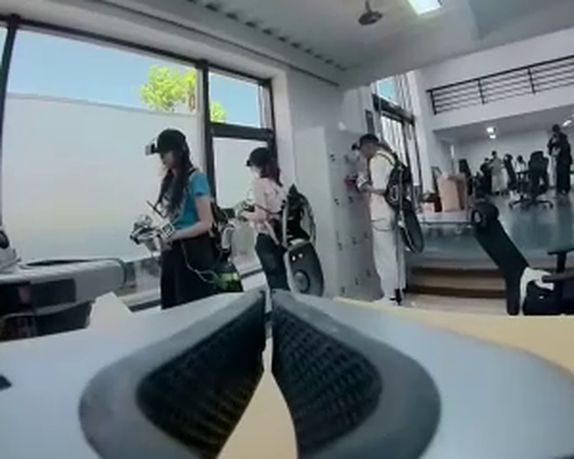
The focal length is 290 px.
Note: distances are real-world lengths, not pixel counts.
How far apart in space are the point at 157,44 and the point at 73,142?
1.067 meters

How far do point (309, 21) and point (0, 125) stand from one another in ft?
8.928

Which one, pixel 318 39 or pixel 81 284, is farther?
pixel 318 39

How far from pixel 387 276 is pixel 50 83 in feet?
10.450

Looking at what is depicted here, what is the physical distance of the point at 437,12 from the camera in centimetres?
217.7

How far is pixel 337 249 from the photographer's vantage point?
2.831 metres

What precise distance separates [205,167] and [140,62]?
43.21 inches

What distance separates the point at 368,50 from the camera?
9.885ft

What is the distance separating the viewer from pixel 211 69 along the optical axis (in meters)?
2.441

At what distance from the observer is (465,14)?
1.895 m

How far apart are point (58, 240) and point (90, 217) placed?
0.936 feet

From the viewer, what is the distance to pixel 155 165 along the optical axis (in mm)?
2224

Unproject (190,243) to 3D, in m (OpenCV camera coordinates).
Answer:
(-0.548, 0.095, 1.637)

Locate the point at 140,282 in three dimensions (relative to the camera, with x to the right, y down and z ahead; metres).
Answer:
(-1.150, 0.461, 2.217)

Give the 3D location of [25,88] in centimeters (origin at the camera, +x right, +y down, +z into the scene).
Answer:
(-180.5, -84.8, 138.1)

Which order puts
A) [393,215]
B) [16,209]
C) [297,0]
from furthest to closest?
1. [393,215]
2. [297,0]
3. [16,209]

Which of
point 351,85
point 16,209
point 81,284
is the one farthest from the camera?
point 351,85

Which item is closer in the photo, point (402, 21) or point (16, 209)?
point (16, 209)

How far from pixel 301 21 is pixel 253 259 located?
2470 millimetres

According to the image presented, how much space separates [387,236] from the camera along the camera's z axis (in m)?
2.631

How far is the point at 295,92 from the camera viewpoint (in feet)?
9.613

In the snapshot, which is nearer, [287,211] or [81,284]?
[81,284]

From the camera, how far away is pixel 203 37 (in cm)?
199.0
